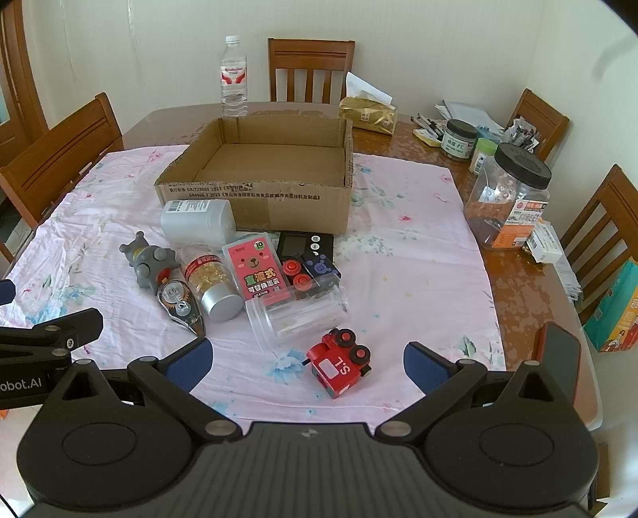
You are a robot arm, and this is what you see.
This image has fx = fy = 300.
- Estimate the red toy train's real width, not how big it looks in the image. Measure in centimetres. Digits only.
= 4.7
- Of the red toy train and the white container near <207, 222>, which is a longer way from the camera?
= white container
- The grey toy — depth? Measure in centimetres. Digits only.
= 31.0
